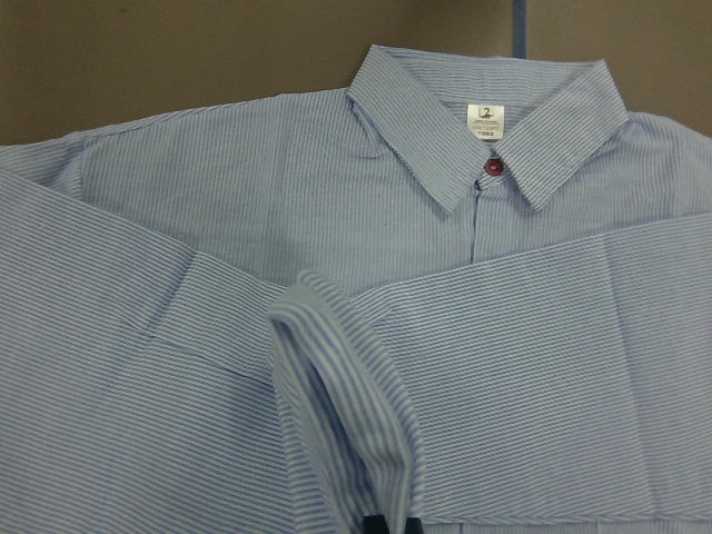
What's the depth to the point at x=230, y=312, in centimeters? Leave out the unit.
31.9

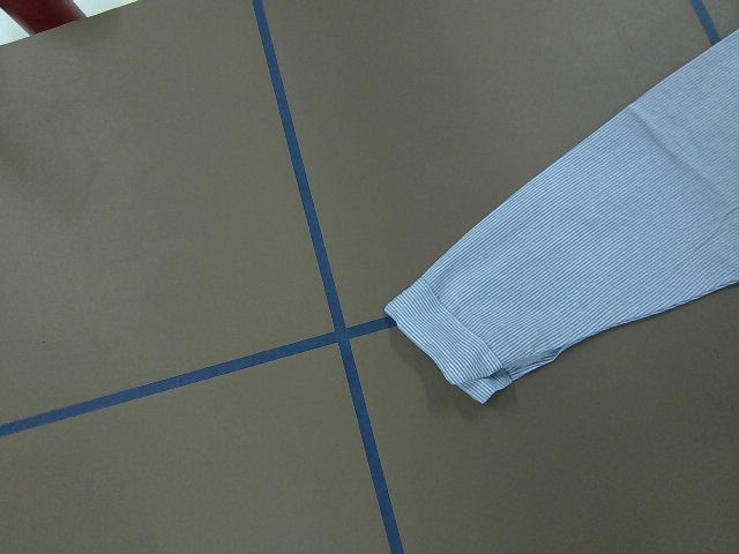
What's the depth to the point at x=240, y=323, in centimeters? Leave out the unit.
47.2

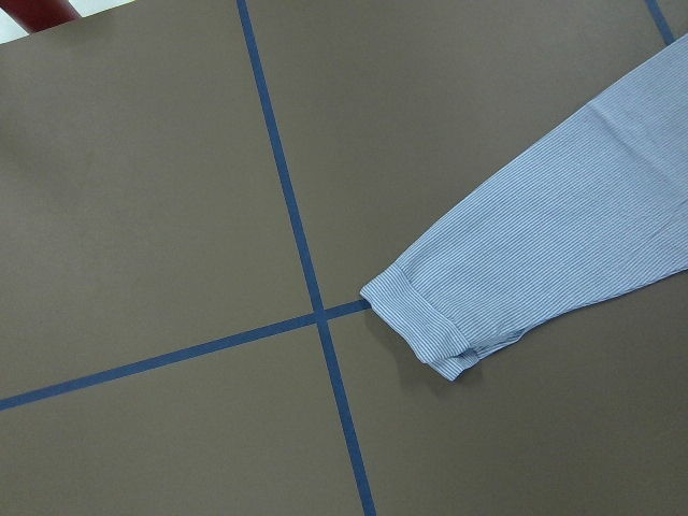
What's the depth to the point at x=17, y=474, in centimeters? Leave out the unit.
45.5

